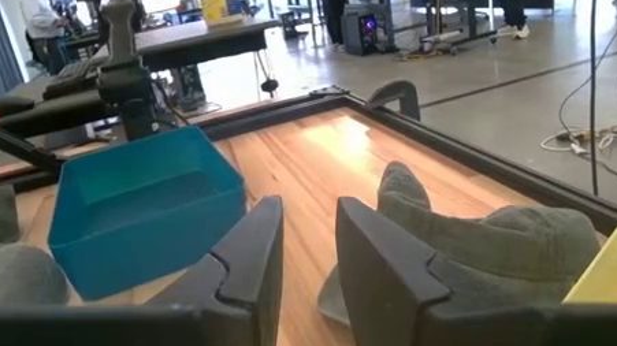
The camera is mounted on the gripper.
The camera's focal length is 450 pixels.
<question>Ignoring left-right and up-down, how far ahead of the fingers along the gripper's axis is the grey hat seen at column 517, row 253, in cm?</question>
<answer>Measured along the approach axis, the fingertips are short of the grey hat seen at column 517, row 253 by 18.0 cm.</answer>
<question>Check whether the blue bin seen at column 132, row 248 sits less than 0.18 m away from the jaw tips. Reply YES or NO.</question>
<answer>NO</answer>
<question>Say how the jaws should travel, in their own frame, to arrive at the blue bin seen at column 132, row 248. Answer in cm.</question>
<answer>The TCP reaches the blue bin seen at column 132, row 248 after a tool-frame translation of 13.7 cm left, 17.7 cm down and 24.4 cm forward.</answer>
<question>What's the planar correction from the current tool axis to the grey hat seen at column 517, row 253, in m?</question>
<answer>To center the grey hat seen at column 517, row 253 on the tool axis, the gripper moves 0.171 m right and 0.138 m down.</answer>
